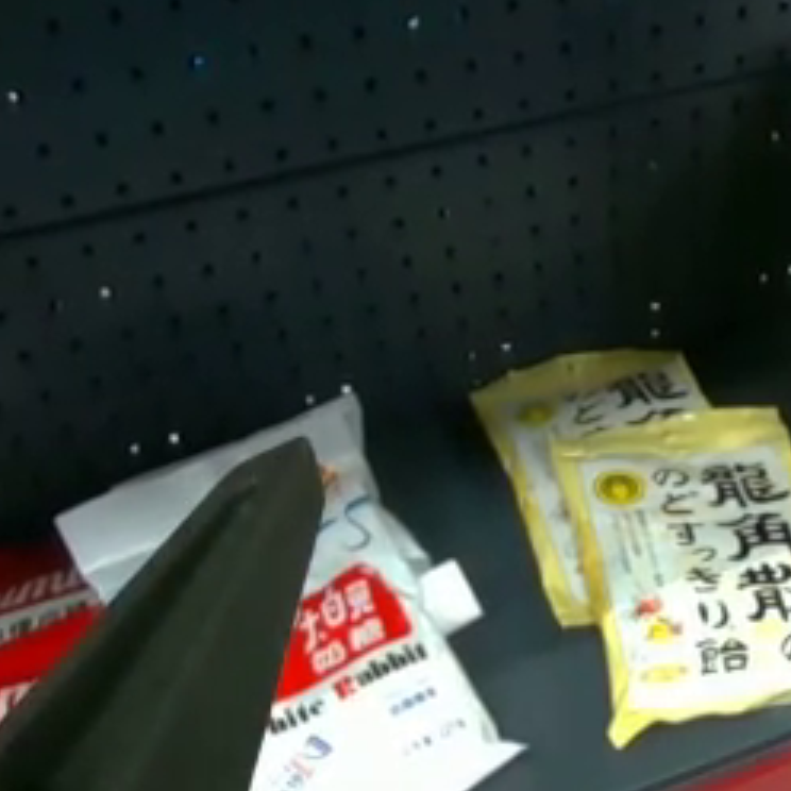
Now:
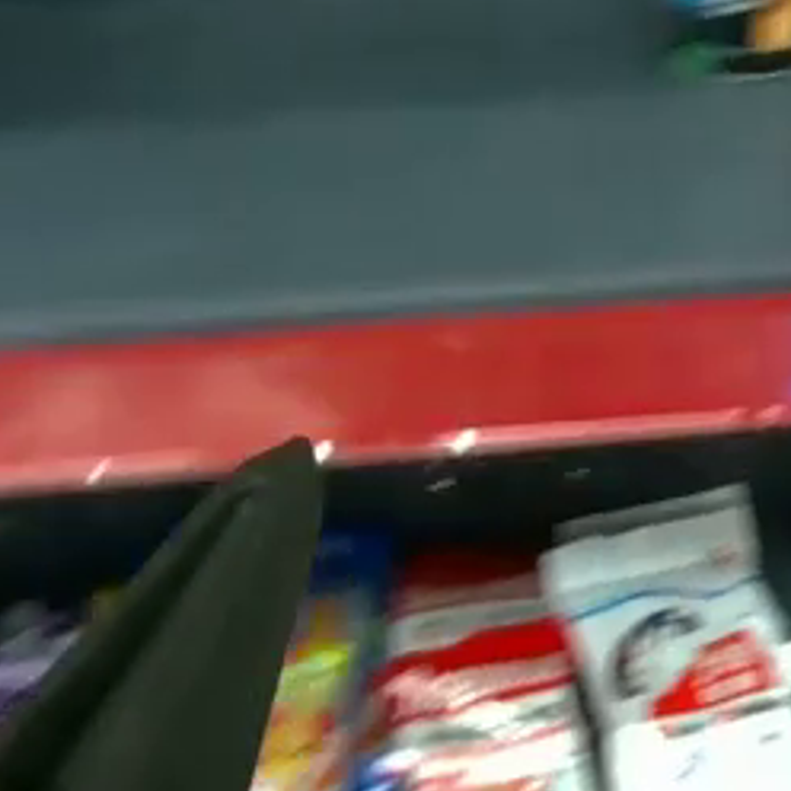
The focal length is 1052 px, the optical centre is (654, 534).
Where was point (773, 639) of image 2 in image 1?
[400, 571]
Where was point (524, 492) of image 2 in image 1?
[46, 457]
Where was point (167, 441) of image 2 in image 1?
out of view
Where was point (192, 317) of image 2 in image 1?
out of view
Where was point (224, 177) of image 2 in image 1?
out of view
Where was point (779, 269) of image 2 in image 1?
out of view
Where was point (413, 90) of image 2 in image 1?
out of view
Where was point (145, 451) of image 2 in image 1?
out of view
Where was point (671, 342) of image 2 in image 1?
out of view
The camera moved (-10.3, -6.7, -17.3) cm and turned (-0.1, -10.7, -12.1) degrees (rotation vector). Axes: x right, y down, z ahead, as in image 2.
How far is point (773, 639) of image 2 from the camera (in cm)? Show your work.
In image 1: (400, 571)
Lens distortion: small
Without the rotation = (400, 571) rotated by (0.1, 10.7, 12.1) degrees = (598, 536)
Disparity in x = 598 − 773 = -175 px
Pixels from centre = 598 − 654 = -56 px
Depth = (focal length × move right − pixels from centre × move ahead) / disparity = (1052 × (-10.3) − (-56) × (-17.3)) / (-175) = (-10835.6 − 968.8) / (-175) = -11804.4 / (-175) = 67.5 cm
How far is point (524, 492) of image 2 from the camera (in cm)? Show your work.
In image 1: (46, 457)
Lens distortion: small
Without the rotation = (46, 457) rotated by (0.1, 10.7, 12.1) degrees = (310, 365)
Disparity in x = 310 − 524 = -214 px
Pixels from centre = 310 − 654 = -344 px
Depth = (focal length × move right − pixels from centre × move ahead) / disparity = (1052 × (-10.3) − (-344) × (-17.3)) / (-214) = (-10835.6 − 5951.2) / (-214) = -16786.8 / (-214) = 78.4 cm
